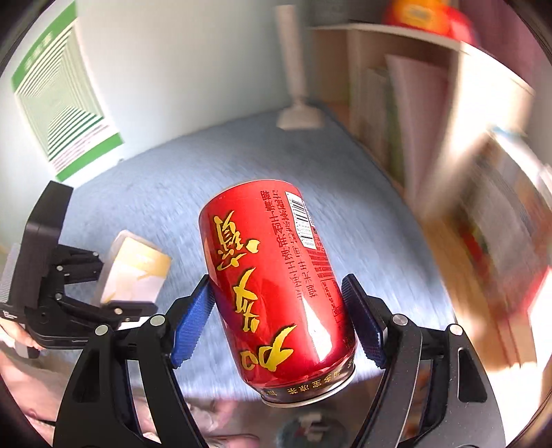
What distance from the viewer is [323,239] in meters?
0.291

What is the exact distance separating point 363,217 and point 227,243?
0.839 ft

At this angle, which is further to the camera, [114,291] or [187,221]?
[187,221]

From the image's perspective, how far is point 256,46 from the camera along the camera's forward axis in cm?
45.2

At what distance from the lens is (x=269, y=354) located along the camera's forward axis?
75 millimetres

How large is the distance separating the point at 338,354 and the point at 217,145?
552 millimetres

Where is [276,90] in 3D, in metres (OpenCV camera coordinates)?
(-0.008, -0.428, 0.574)

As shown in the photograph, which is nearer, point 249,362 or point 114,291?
point 249,362

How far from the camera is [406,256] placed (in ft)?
0.822

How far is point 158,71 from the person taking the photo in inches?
17.30

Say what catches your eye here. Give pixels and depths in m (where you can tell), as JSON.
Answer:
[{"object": "red drink can", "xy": [276, 276], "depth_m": 0.088}, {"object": "bookshelf", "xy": [431, 114], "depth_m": 0.219}, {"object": "green striped poster", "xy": [59, 97]}]

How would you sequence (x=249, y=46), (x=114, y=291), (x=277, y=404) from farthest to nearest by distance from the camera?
(x=249, y=46), (x=114, y=291), (x=277, y=404)

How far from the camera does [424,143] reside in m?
0.238

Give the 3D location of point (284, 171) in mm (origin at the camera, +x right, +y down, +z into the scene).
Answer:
(10, -103, 398)

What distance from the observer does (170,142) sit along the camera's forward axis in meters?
0.611

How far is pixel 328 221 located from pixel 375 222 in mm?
72

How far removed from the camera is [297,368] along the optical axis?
7.0cm

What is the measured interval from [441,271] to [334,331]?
0.905 feet
